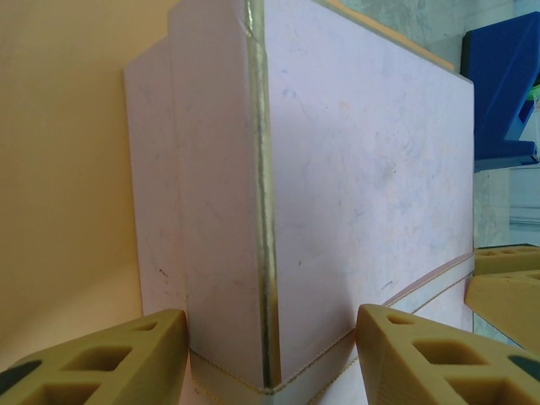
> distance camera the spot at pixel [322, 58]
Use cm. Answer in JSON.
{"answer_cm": 7.9}
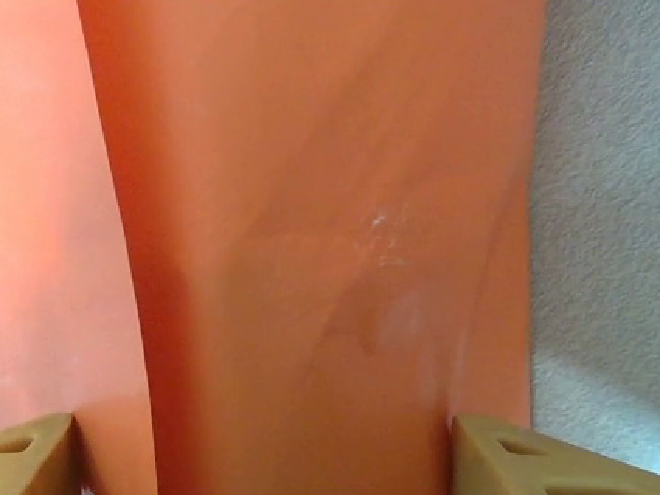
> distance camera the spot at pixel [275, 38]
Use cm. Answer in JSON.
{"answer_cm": 7.8}
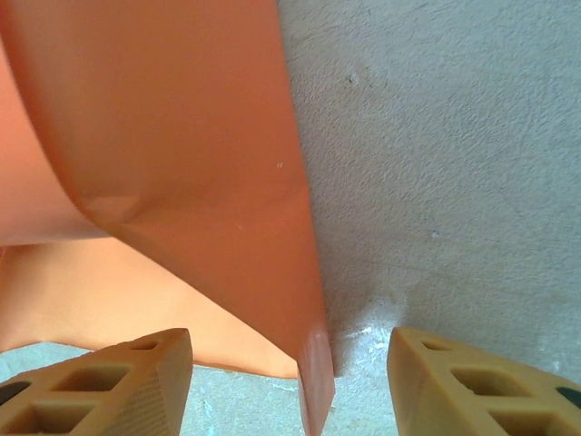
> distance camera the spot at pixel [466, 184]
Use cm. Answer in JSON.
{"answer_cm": 8.4}
